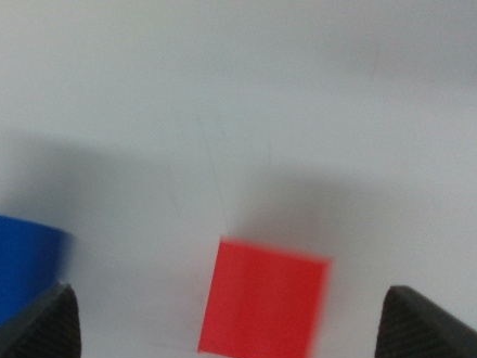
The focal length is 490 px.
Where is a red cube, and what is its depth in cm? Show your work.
Pixel: (267, 297)
Edges: (209, 294), (319, 317)
Span in pixels = sqrt((319 - 209)^2 + (317 - 294)^2) = 112 px
True span: about 4.7 cm
Distance = focal length * true span / span in pixels = 490 * 4.7 / 112 = 20.6 cm
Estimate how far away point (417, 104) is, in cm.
25.1
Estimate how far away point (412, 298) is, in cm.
10.8
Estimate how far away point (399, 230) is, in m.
0.245
